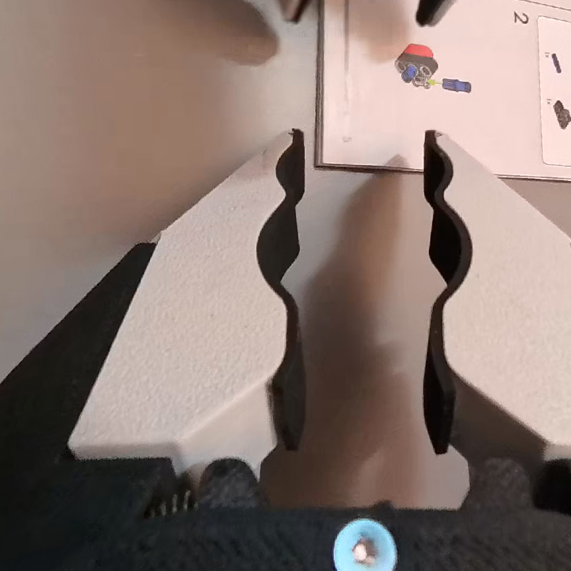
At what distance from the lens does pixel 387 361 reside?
16.4 cm

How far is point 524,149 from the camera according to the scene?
0.170 meters

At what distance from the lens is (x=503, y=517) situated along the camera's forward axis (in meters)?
0.055

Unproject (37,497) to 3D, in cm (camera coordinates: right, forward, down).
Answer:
(-2.6, 6.8, 2.1)

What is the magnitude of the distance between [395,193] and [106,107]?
8.5 cm

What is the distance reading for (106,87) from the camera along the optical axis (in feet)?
0.461

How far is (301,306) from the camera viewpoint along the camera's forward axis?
0.515ft

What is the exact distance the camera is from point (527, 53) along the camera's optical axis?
16.8 cm

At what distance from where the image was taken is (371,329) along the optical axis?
0.532ft

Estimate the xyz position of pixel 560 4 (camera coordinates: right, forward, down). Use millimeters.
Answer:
(103, 170, -105)

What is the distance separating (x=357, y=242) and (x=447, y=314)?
8.2cm

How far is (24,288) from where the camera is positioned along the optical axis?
141 mm

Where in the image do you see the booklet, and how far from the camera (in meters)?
[486, 119], 0.166 meters
